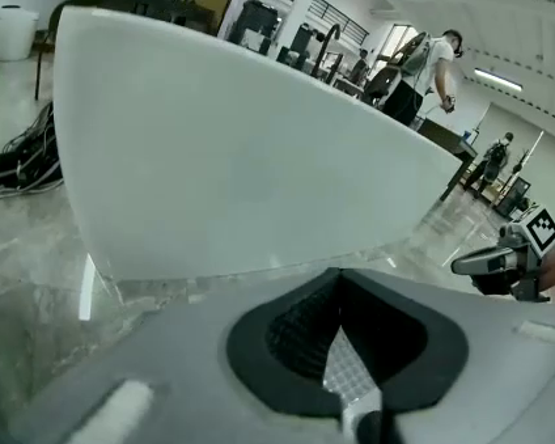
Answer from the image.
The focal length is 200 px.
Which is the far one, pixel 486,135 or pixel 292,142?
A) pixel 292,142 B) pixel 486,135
B
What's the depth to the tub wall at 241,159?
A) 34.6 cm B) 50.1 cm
A
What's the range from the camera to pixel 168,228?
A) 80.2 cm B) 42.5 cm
B
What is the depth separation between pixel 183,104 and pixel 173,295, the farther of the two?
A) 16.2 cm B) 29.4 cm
B
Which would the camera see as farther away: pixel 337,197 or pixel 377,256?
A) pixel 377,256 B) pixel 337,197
A
